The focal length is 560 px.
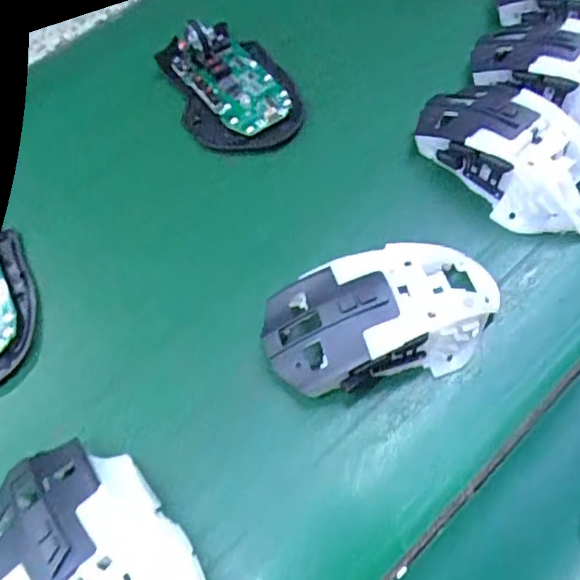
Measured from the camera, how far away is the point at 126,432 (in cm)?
27.9

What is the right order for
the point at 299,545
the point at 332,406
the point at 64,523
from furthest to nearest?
1. the point at 332,406
2. the point at 299,545
3. the point at 64,523

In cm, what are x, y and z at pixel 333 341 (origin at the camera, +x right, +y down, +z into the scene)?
(2.0, 2.4, 25.5)

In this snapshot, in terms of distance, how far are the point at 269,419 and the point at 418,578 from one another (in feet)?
0.311

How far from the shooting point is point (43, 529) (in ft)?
0.717

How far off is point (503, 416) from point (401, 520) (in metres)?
0.067

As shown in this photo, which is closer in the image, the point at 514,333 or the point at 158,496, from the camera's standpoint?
the point at 158,496

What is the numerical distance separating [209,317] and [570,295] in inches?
7.53

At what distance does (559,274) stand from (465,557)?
148 millimetres

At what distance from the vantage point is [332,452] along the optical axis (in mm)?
261

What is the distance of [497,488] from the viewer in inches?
9.61

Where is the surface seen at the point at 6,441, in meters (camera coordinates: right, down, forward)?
(-0.140, 0.075, 0.278)

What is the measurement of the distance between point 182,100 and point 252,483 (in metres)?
0.250

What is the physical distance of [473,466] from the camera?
251 millimetres

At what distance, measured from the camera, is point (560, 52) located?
32.1cm

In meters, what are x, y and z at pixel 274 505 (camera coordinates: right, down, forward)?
(-0.007, 0.097, 0.253)

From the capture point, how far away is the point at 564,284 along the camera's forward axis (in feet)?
0.953

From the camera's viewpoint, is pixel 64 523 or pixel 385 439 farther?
pixel 385 439

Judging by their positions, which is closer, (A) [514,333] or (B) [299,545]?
(B) [299,545]

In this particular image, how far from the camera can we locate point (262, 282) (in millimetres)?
322

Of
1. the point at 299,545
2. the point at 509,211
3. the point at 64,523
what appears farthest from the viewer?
the point at 509,211

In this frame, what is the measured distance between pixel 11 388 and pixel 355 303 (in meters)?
0.184

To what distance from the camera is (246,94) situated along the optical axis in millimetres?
363
